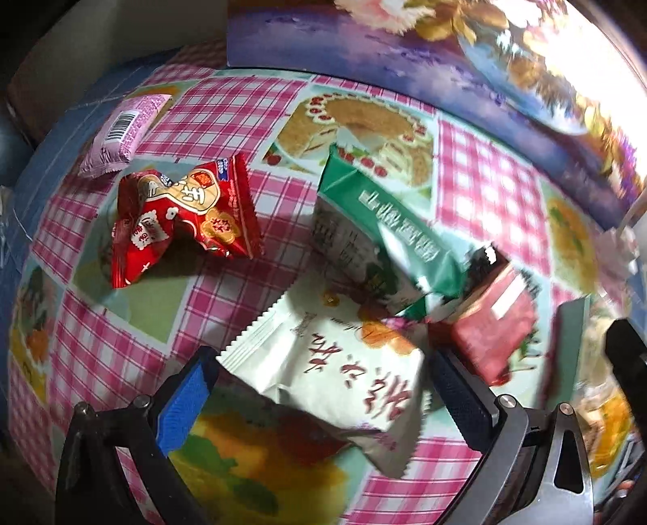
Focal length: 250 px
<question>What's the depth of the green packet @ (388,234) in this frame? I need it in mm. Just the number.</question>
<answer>93</answer>
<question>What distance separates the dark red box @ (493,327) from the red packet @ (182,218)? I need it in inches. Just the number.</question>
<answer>6.1</answer>
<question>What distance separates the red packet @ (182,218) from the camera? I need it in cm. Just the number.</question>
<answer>9.2</answer>
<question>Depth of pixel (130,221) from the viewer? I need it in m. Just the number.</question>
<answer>0.096</answer>
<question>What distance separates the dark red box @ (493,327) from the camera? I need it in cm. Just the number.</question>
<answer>10.2</answer>
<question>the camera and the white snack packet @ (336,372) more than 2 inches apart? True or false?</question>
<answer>True.</answer>
